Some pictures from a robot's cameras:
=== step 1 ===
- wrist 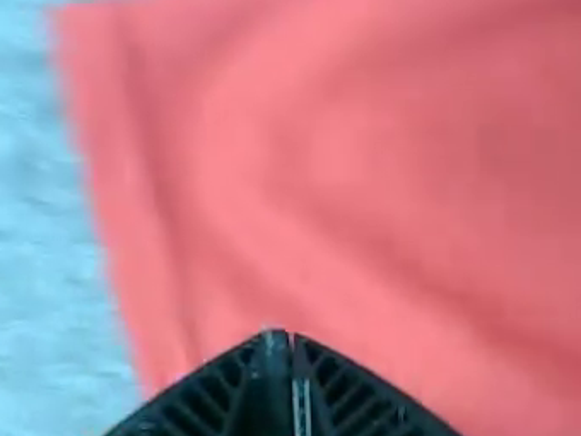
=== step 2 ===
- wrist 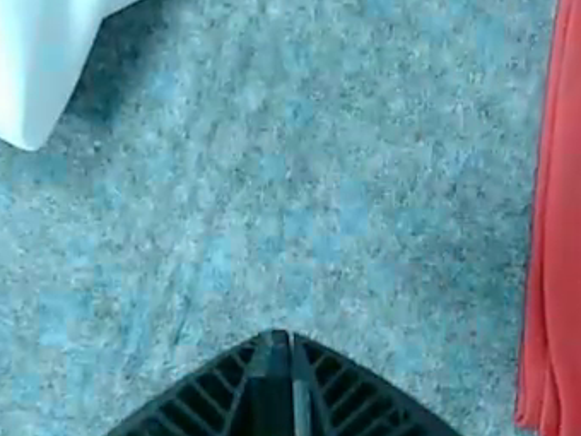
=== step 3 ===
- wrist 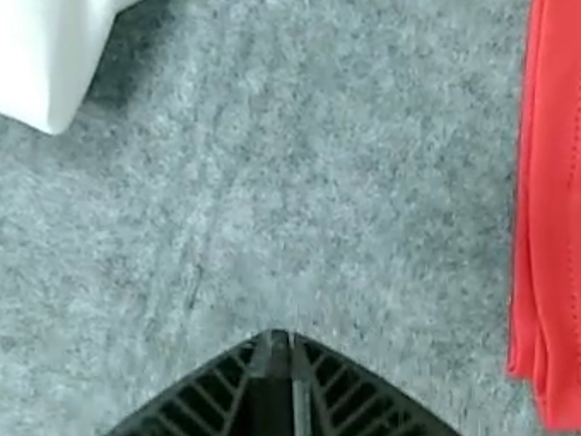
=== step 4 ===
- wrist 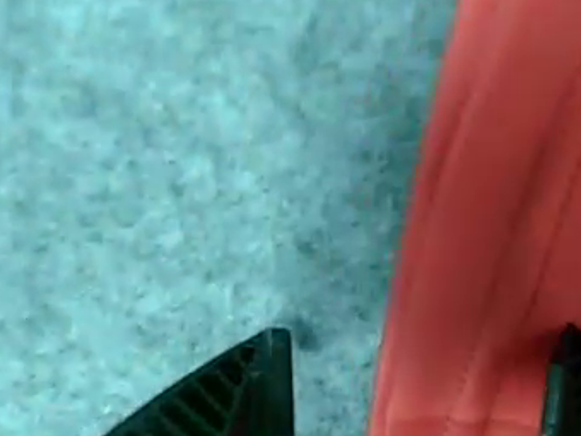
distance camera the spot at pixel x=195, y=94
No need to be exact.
4 inches
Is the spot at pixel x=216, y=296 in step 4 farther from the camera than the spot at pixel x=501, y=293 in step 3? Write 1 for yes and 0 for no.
0
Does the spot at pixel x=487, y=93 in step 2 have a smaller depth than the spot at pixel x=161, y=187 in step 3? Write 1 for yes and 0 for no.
1
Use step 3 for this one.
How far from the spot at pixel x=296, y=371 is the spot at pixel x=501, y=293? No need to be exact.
4 inches
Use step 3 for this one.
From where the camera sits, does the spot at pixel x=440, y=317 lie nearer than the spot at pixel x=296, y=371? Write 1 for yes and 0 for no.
0
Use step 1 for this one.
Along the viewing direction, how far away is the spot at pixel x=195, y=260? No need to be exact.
9 inches
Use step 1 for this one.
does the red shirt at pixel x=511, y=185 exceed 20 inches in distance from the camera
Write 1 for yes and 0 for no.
0
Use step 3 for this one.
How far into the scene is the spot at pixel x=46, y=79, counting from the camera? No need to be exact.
7 inches
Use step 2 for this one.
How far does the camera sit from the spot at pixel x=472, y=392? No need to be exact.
7 inches
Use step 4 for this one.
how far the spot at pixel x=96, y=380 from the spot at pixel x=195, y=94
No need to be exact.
2 inches
